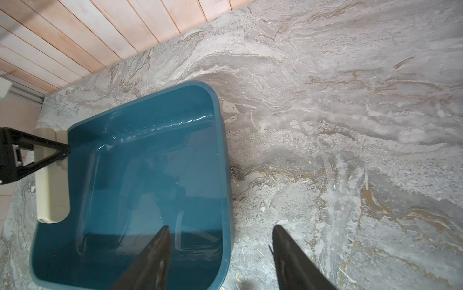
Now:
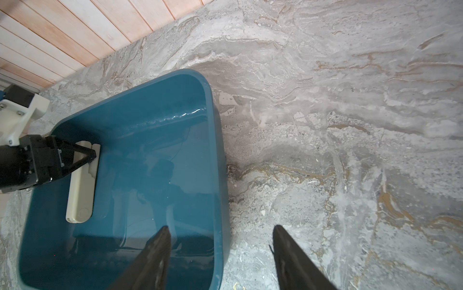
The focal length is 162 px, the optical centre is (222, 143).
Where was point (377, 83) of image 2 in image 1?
[360, 96]
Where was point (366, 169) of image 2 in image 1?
[352, 169]
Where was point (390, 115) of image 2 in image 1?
[370, 124]
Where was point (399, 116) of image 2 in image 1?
[379, 124]
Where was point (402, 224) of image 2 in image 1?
[381, 217]
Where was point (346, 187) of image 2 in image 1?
[334, 185]
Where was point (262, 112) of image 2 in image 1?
[261, 120]
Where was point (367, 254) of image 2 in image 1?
[352, 243]
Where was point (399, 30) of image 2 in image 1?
[378, 52]
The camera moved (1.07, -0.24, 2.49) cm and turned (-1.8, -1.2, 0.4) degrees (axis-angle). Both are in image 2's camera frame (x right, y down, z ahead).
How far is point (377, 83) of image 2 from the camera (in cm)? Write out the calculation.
In image 1: (360, 96)
Lens distortion: small
Corrected for the turn = (360, 96) rotated by (1.8, 1.2, -0.4) degrees = (367, 88)
Shift in x = 367 - 377 = -10 px
Pixels from centre = 367 - 222 = 145 px
Depth = (focal length * move right - pixels from centre * move ahead) / shift = (162 * 1.07 - 145 * 2.49) / (-10) = (173.34 - 361.05) / (-10) = -187.71 / (-10) = 18.8 cm
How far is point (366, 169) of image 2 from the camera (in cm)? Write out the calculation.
In image 1: (352, 169)
Lens distortion: small
Corrected for the turn = (352, 169) rotated by (1.8, 1.2, -0.4) degrees = (357, 163)
Shift in x = 357 - 366 = -9 px, too small to triangulate
Estimated depth ~ 16.9 cm
